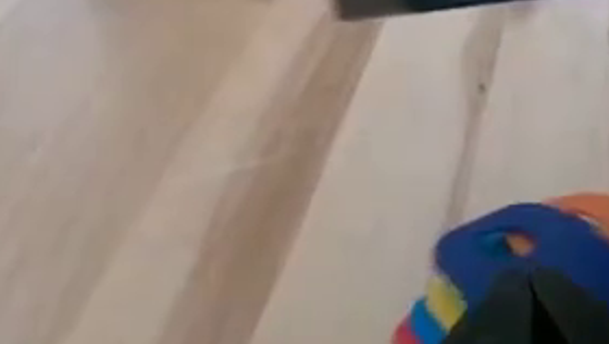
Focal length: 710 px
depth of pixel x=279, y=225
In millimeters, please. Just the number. 215
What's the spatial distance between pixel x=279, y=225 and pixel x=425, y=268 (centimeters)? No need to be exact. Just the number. 5
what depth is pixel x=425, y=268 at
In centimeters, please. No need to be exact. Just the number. 20
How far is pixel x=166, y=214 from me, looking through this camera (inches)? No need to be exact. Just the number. 9
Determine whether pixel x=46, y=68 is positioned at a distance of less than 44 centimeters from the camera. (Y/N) Y
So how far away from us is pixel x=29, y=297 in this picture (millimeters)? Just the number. 205
